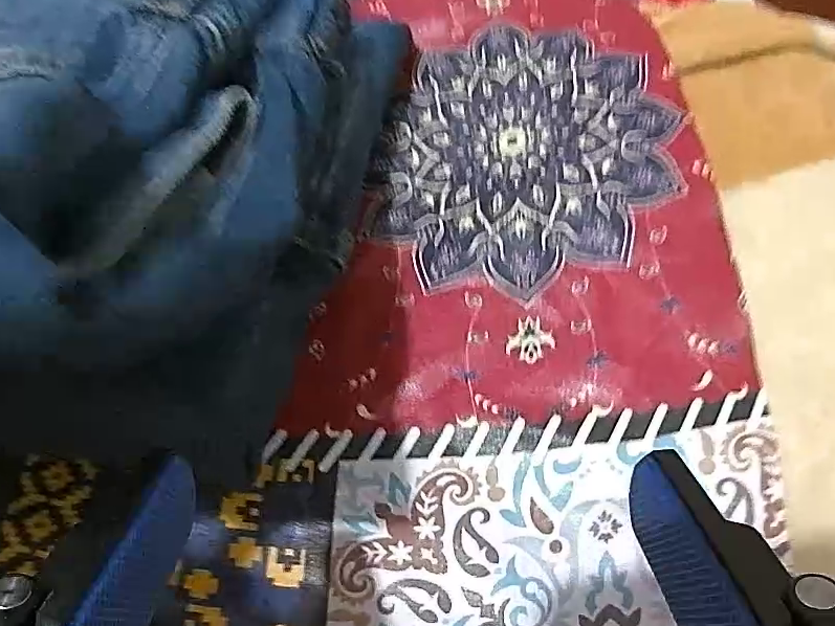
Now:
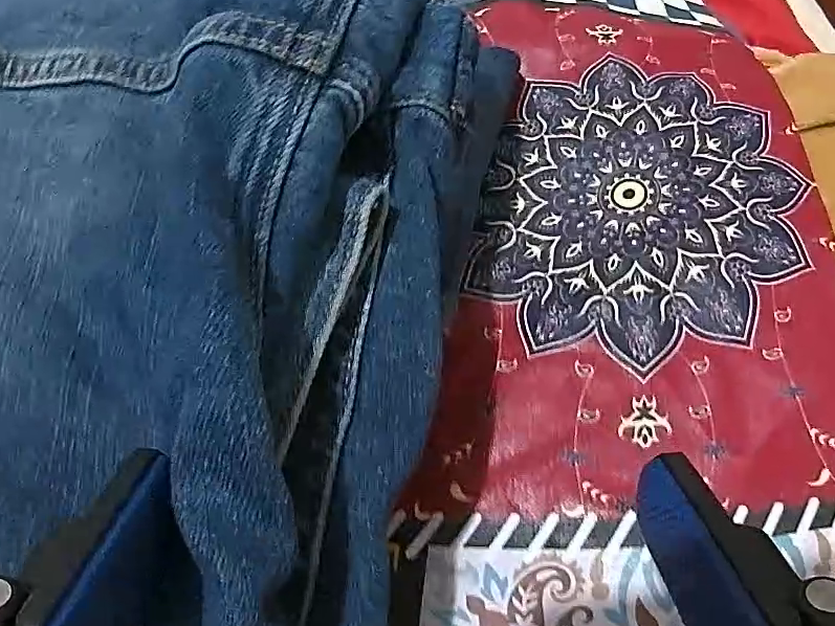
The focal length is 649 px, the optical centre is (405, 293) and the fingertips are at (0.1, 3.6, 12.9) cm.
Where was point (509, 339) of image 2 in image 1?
[406, 277]
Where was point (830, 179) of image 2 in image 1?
[706, 112]
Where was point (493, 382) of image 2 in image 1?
[393, 315]
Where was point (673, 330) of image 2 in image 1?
[554, 258]
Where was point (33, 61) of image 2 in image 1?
out of view
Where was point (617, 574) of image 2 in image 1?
[511, 477]
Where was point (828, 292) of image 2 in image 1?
[702, 212]
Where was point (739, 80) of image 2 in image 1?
[619, 30]
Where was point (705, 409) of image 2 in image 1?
[586, 325]
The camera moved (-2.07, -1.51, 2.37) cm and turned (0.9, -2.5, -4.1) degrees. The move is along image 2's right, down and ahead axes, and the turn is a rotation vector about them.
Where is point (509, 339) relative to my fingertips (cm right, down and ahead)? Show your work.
Match in image 1: (406, 277)
Lens distortion: small
Corrected for the turn = (406, 277) rotated by (-0.9, 2.5, 4.1) degrees = (435, 288)
Parallax in x = 435 − 509 = -74 px
Pixels from centre = 435 − 405 = 30 px
Depth = (focal length × move right − pixels from centre × move ahead) / parallax = (649 × (-2.07) − 30 × 2.37) / (-74) = (-1343.43 − 71.1) / (-74) = -1414.53 / (-74) = 19.1 cm
Right of the camera = (x − centre x) × depth / focal length = (509 − 405) × 19.1 / 649 = 3.1 cm
Down from the camera = (y − centre y) × depth / focal length = (339 − 293) × 19.1 / 649 = 1.4 cm
Offset = (right, down, depth) − fingertips = (3.1, 1.4, 19.1) − (0.1, 3.6, 12.9) = (3.0, -2.2, 6.2) cm
Between the fingers? no
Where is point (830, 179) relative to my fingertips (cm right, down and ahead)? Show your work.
Match in image 1: (706, 112)
Lens distortion: too large to triangulate
Depth ≈ 18.2 cm
Right of the camera ≈ 14.3 cm
Down from the camera ≈ -3.8 cm
Offset = (right, down, depth) − fingertips = (14.3, -3.8, 18.2) − (0.1, 3.6, 12.9) = (14.2, -7.4, 5.3) cm
Between the fingers? no
